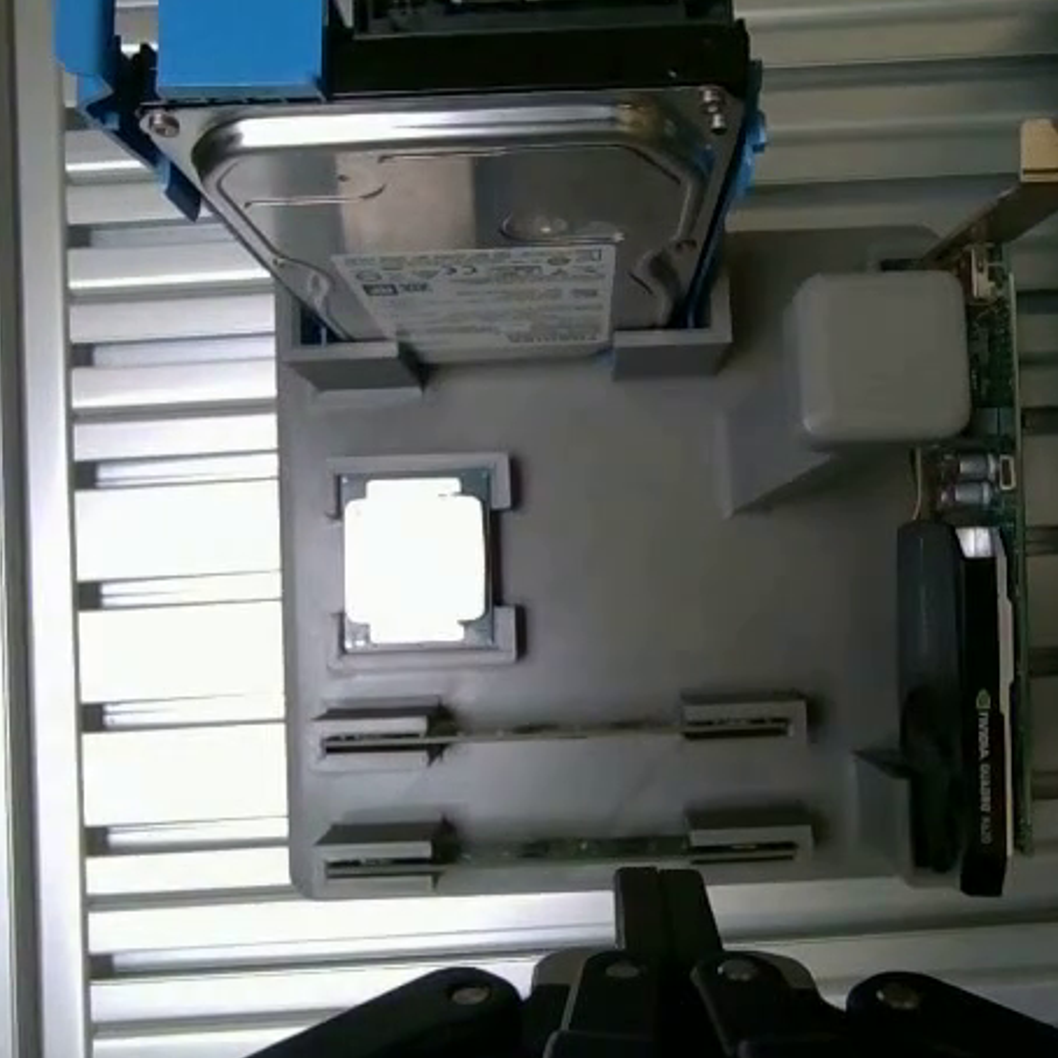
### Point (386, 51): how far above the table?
15.8 cm.

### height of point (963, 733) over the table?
8.0 cm.

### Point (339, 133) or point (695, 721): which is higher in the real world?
Point (339, 133).

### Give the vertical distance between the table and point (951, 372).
14.8 cm.

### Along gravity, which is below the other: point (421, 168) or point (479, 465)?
Point (479, 465).

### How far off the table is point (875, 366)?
14.7 cm.

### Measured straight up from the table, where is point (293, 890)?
0.0 cm.

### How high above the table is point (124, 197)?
0.0 cm.

